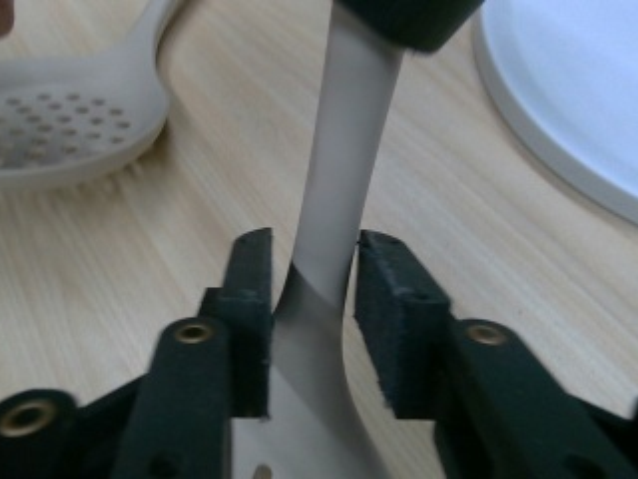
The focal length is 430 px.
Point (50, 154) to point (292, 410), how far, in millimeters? 132 millimeters
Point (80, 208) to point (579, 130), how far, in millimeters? 204 millimeters
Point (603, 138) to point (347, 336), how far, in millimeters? 119 millimeters
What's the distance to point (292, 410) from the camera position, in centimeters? 11.4 centimeters
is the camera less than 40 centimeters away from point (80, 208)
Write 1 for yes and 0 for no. 1
